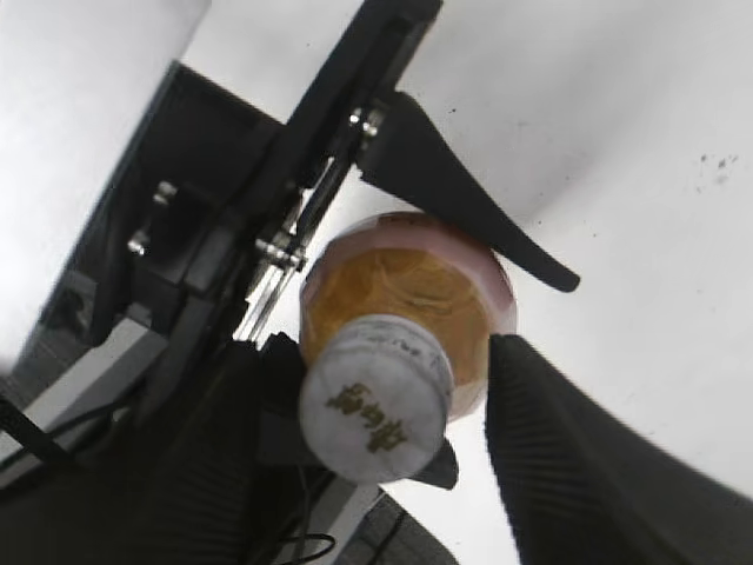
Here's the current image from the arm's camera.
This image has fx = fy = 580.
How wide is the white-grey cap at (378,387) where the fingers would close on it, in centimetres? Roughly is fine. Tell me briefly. For the white-grey cap at (378,387), the width is 3 centimetres.
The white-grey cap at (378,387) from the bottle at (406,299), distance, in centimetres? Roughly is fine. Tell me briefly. The straight-line distance between the white-grey cap at (378,387) and the bottle at (406,299) is 4 centimetres.
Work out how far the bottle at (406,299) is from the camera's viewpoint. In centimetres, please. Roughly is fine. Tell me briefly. The z-distance from the camera to the bottle at (406,299) is 14 centimetres.
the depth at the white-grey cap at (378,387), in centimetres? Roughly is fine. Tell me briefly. Looking through the camera, the white-grey cap at (378,387) is about 10 centimetres away.
